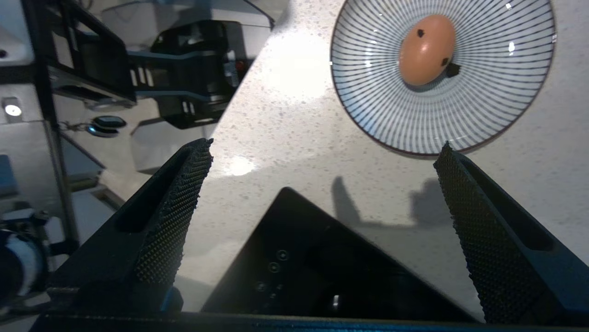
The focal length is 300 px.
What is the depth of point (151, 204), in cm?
8.7
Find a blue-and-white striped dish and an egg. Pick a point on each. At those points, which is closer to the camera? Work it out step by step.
Blue-and-white striped dish: at (463, 109), depth ≈ 26.3 cm
Egg: at (428, 43), depth ≈ 23.7 cm
Comparison: 23.7 < 26.3
Answer: egg
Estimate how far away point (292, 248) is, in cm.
33.0
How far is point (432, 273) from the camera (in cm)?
30.3
